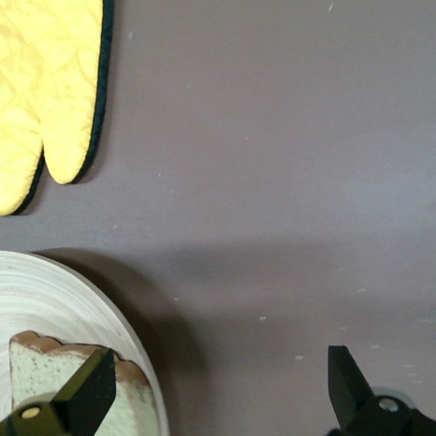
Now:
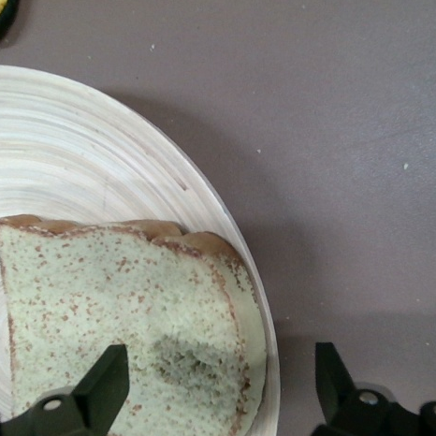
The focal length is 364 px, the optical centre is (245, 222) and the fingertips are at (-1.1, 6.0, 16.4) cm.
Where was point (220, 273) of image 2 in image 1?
[131, 393]
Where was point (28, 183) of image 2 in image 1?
[31, 312]
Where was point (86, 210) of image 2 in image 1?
[66, 332]
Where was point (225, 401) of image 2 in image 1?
out of view
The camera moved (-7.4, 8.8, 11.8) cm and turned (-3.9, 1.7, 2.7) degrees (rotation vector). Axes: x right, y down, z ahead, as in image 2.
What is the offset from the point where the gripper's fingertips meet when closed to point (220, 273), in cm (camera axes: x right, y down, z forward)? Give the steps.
Same point in image 1: (131, 393)
Lens distortion: small
Without the rotation = (131, 393) rotated by (3.9, -1.7, -2.7) degrees = (130, 370)
Shift in y = 370 − 273 = 97 px
Pixels from centre = 370 − 222 = 148 px
Depth = (focal length × move down − pixels from centre × move ahead) / shift = (364 × 8.8 − 148 × 11.8) / 97 = (3203.2 − 1746.4) / 97 = 1456.8 / 97 = 15.0 cm
Right of the camera = (x − centre x) × depth / focal length = (220 − 245) × 15.0 / 364 = -1.0 cm
Down from the camera = (y − centre y) × depth / focal length = (273 − 222) × 15.0 / 364 = 2.1 cm
Offset = (right, down, depth) − fingertips = (-1.0, 2.1, 15.0) − (-1.1, 6.0, 16.4) = (0.1, -3.9, -1.4) cm
Between the fingers? no
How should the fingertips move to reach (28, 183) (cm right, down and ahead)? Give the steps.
Same point in image 1: (31, 312)
Lens distortion: small
Without the rotation = (31, 312) rotated by (3.9, -1.7, -2.7) degrees = (24, 298)
Shift in y = 298 − 183 = 115 px
Pixels from centre = 298 − 222 = 76 px
Depth = (focal length × move down − pixels from centre × move ahead) / shift = (364 × 8.8 − 76 × 11.8) / 115 = (3203.2 − 896.8) / 115 = 2306.4 / 115 = 20.1 cm
Right of the camera ≈ -12.2 cm
Down from the camera ≈ -2.1 cm
Offset = (right, down, depth) − fingertips = (-12.2, -2.1, 20.1) − (-1.1, 6.0, 16.4) = (-11.1, -8.1, 3.7) cm
Between the fingers? no
